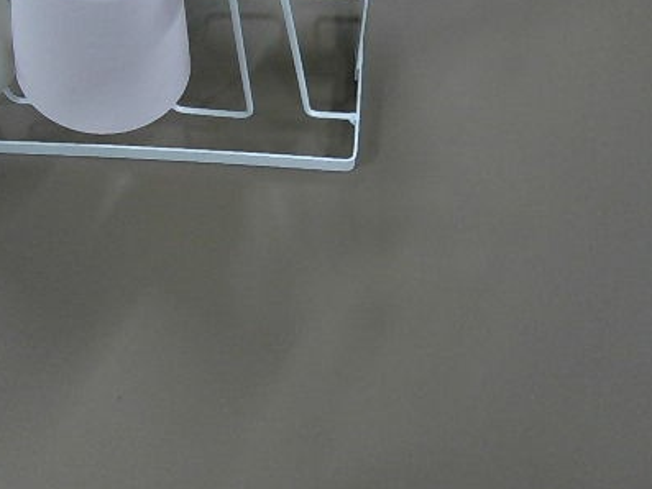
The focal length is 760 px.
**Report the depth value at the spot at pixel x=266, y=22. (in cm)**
In camera coordinates, the spot at pixel x=266, y=22 has a depth of 43.1 centimetres.

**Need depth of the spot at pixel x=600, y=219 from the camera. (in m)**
The spot at pixel x=600, y=219 appears at a camera distance of 0.406 metres.

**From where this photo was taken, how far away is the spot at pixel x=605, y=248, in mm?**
The z-distance from the camera to the spot at pixel x=605, y=248 is 401 millimetres.

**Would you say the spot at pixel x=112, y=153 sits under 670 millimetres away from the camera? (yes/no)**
yes

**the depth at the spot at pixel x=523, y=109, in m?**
The z-distance from the camera to the spot at pixel x=523, y=109 is 0.422 metres.

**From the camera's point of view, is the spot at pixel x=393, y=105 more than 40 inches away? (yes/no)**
no

